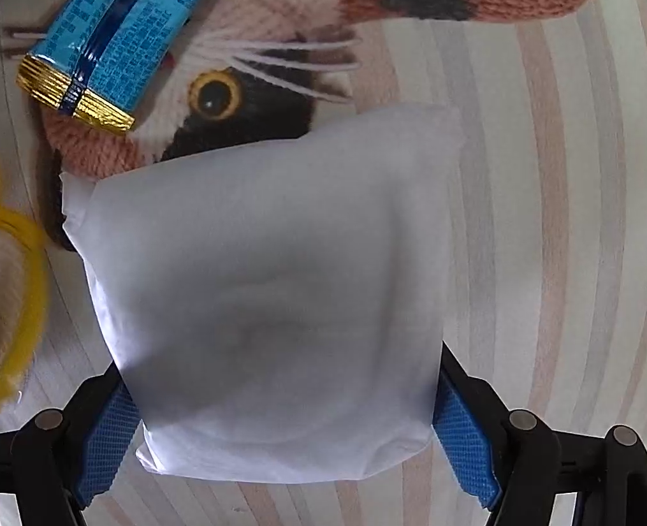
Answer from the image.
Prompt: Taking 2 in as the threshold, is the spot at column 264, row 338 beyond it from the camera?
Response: Yes.

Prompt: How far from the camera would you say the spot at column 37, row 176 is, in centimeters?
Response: 8.8

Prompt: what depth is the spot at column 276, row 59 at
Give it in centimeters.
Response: 8.7

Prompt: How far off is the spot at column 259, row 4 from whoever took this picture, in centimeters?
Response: 8.1

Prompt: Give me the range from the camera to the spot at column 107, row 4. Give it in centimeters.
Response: 6.6

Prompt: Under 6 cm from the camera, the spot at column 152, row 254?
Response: No.

